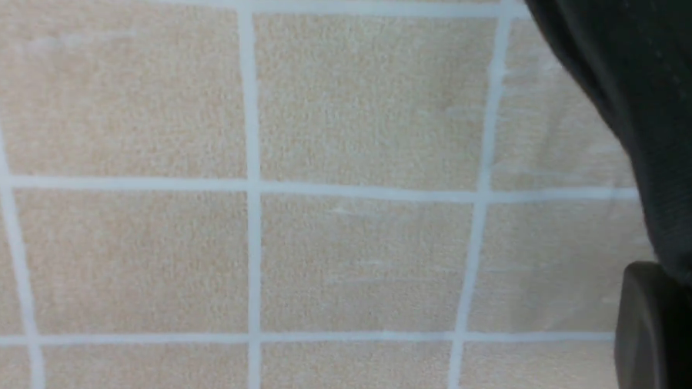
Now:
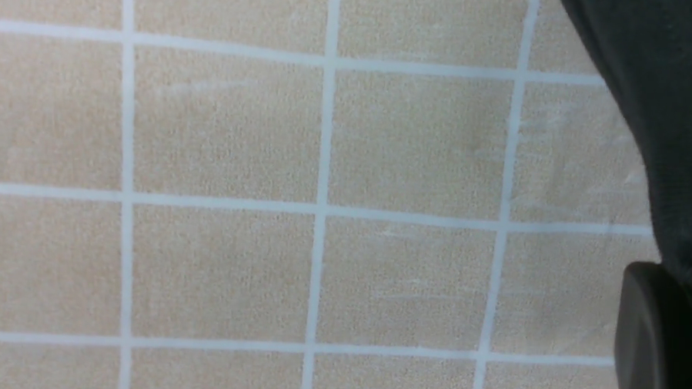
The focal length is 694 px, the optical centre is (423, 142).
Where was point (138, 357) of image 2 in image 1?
[51, 356]
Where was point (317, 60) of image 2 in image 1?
[226, 1]
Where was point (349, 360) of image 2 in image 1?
[303, 348]
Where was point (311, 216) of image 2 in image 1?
[241, 194]
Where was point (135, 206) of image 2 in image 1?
[16, 191]
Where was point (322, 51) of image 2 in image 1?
out of view
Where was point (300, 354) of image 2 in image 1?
[244, 345]
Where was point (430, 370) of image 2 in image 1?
[399, 354]
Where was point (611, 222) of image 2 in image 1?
[616, 185]
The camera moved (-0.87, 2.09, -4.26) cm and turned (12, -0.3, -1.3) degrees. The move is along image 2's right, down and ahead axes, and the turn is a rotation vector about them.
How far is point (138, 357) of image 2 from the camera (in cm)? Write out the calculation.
In image 1: (51, 356)
Lens distortion: small
Corrected for the turn = (51, 356) rotated by (-12, 0.3, 1.3) degrees = (15, 518)
Parallax in y = 518 − 357 = 161 px
Pixels from centre = 518 − 142 = 376 px
Depth = (focal length × move down − pixels from centre × move ahead) / parallax = (694 × 2.09 − 376 × (-4.26)) / 161 = (1450.46 − (-1601.76)) / 161 = 3052.22 / 161 = 19.0 cm
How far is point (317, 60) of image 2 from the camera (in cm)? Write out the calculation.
In image 1: (226, 1)
Lens distortion: small
Corrected for the turn = (226, 1) rotated by (-12, 0.3, 1.3) degrees = (235, 144)
Parallax in y = 144 − 60 = 84 px
Pixels from centre = 144 − 142 = 2 px
Depth = (focal length × move down − pixels from centre × move ahead) / parallax = (694 × 2.09 − 2 × (-4.26)) / 84 = (1450.46 − (-8.52)) / 84 = 1458.98 / 84 = 17.4 cm
